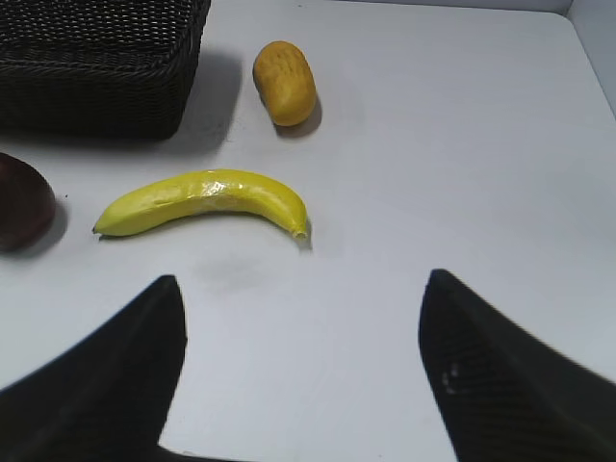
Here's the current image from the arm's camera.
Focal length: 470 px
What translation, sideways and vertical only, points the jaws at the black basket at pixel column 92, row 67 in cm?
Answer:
Left 18.5 cm and up 1.5 cm
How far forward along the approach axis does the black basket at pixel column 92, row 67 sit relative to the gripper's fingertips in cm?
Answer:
Around 35.1 cm
